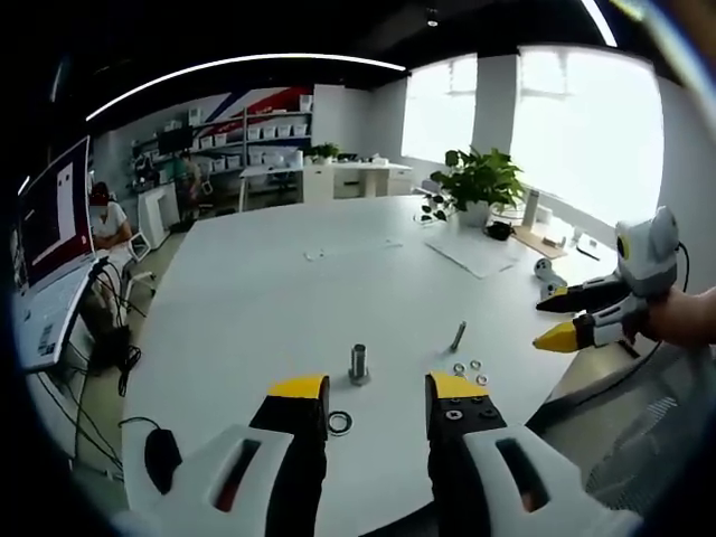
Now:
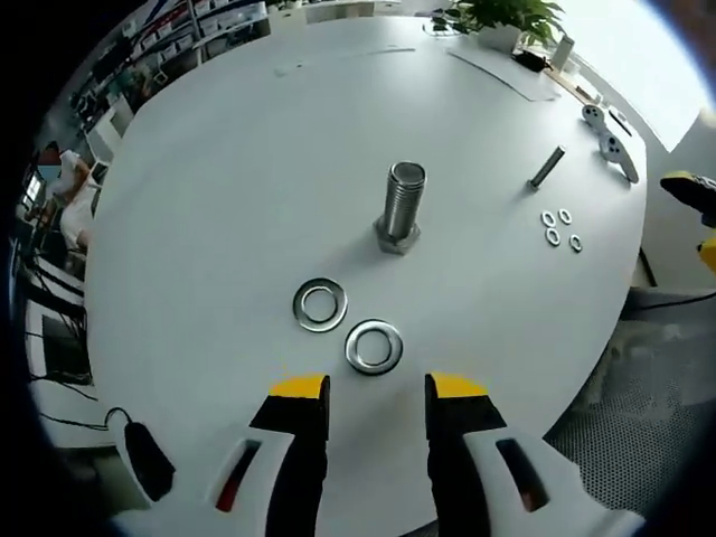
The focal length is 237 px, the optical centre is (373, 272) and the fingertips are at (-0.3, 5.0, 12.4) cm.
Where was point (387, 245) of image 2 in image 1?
[353, 381]
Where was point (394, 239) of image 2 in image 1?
[356, 378]
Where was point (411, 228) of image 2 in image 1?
[364, 372]
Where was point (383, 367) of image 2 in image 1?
[343, 432]
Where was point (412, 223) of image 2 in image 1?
[363, 370]
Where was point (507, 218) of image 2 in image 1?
[428, 369]
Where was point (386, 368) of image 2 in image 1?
[345, 433]
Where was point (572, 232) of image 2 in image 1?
[480, 373]
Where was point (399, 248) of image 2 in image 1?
[359, 382]
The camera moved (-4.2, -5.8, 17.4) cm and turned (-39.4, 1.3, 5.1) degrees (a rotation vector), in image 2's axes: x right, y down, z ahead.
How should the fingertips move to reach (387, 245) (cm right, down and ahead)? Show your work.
Match in image 1: (353, 381)
Lens distortion: small
Without the rotation = (353, 381) rotated by (39.4, -1.3, -5.1) degrees = (351, 212)
Shift in x = 351 - 387 = -36 px
Pixels from centre = 351 - 373 = -22 px
Depth = (focal length * move right - pixels from centre * move ahead) / shift = (237 * (-4.2) - (-22) * 17.4) / (-36) = (-995.4 - (-382.8)) / (-36) = -612.6 / (-36) = 17.0 cm
Right of the camera = (x - centre x) * depth / focal length = (387 - 373) * 17.0 / 237 = 1.0 cm
Down from the camera = (y - centre y) * depth / focal length = (245 - 272) * 17.0 / 237 = -1.9 cm
Offset = (right, down, depth) - fingertips = (1.0, -1.9, 17.0) - (-0.3, 5.0, 12.4) = (1.3, -6.9, 4.6) cm
Between the fingers? no
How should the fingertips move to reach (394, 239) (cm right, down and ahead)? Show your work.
Match in image 1: (356, 378)
Lens distortion: small
Without the rotation = (356, 378) rotated by (39.4, -1.3, -5.1) degrees = (353, 209)
Shift in x = 353 - 394 = -41 px
Pixels from centre = 353 - 373 = -20 px
Depth = (focal length * move right - pixels from centre * move ahead) / shift = (237 * (-4.2) - (-20) * 17.4) / (-41) = (-995.4 - (-348)) / (-41) = -647.4 / (-41) = 15.8 cm
Right of the camera = (x - centre x) * depth / focal length = (394 - 373) * 15.8 / 237 = 1.4 cm
Down from the camera = (y - centre y) * depth / focal length = (239 - 272) * 15.8 / 237 = -2.2 cm
Offset = (right, down, depth) - fingertips = (1.4, -2.2, 15.8) - (-0.3, 5.0, 12.4) = (1.7, -7.2, 3.4) cm
Between the fingers? no
